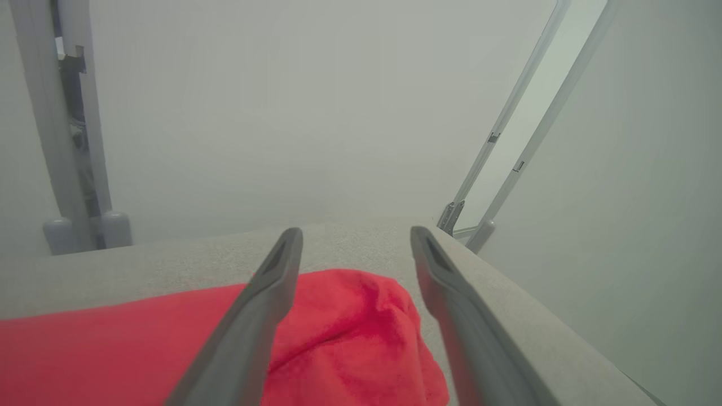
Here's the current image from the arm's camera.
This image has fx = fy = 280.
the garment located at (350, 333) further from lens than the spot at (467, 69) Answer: No.
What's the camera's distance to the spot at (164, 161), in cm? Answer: Looking through the camera, the spot at (164, 161) is about 46.8 centimetres away.
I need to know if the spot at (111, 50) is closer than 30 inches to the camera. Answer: Yes.
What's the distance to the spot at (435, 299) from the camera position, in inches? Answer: In this image, the depth of the spot at (435, 299) is roughly 3.2 inches.
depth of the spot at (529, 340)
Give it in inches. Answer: The spot at (529, 340) has a depth from the camera of 12.6 inches.
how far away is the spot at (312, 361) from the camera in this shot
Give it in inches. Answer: In this image, the depth of the spot at (312, 361) is roughly 5.7 inches.
